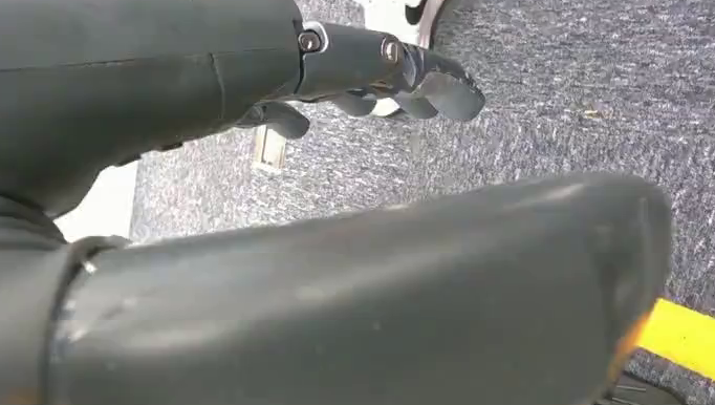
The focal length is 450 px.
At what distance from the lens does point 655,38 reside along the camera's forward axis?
372 mm

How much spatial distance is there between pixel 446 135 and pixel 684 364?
0.300 meters

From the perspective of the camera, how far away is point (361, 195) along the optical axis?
58.4 centimetres

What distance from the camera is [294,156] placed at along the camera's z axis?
671 mm

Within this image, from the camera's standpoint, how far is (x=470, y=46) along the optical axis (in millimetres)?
480

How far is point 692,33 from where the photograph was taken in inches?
14.05

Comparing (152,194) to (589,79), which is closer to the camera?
(589,79)

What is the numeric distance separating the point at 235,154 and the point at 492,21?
0.470m

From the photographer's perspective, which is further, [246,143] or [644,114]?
[246,143]

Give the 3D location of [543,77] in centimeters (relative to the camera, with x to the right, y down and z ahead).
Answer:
(17.5, -11.8, 43.0)

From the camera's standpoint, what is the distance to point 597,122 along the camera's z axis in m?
0.399

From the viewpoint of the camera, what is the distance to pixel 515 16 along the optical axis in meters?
0.448

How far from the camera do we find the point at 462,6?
0.484 m

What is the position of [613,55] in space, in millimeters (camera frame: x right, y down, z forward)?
(220, -126, 391)

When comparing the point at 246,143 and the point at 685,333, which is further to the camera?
the point at 246,143

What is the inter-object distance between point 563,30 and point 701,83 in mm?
121

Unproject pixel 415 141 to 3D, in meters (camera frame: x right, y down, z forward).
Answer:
(0.067, -0.071, 0.527)

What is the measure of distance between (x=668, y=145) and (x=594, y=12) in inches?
5.24

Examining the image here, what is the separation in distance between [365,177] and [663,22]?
0.337 m

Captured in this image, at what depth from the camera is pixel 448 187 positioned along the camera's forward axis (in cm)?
49.7

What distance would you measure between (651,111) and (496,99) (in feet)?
0.452
